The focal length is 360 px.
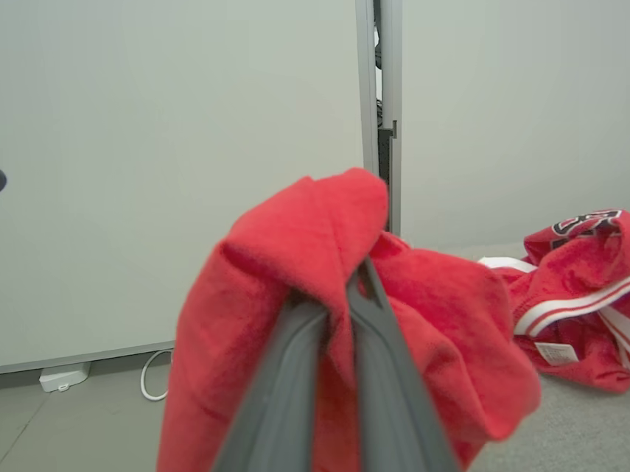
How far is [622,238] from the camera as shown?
22.4 cm

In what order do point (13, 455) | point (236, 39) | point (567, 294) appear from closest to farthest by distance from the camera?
point (567, 294), point (236, 39), point (13, 455)

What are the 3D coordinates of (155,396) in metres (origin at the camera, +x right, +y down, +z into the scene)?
(-0.343, 0.345, 0.788)

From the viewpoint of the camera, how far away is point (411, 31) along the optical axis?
61.6 cm

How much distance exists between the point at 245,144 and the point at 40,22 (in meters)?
0.36

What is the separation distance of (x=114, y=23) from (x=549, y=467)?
76.4 centimetres

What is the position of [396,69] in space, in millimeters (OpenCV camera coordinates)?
(147, -302, 643)

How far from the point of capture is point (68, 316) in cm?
78.1

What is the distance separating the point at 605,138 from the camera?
718mm

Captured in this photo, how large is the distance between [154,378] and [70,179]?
465 mm

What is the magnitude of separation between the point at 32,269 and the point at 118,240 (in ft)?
0.59

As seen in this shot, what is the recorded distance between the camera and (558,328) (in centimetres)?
25.4

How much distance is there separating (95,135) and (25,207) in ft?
0.65

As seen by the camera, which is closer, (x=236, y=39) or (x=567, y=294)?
(x=567, y=294)

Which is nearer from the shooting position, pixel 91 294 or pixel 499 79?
pixel 499 79

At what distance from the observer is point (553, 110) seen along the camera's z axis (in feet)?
2.26

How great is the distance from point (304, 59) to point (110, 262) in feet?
1.77

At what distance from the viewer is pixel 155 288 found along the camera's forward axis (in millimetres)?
773

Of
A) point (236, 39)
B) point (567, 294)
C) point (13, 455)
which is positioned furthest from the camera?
point (13, 455)

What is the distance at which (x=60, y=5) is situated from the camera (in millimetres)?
561

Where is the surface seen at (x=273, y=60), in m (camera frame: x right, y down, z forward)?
(-0.072, -0.301, 0.620)

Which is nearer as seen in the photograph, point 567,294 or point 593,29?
point 567,294

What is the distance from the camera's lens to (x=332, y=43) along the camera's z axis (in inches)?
24.26
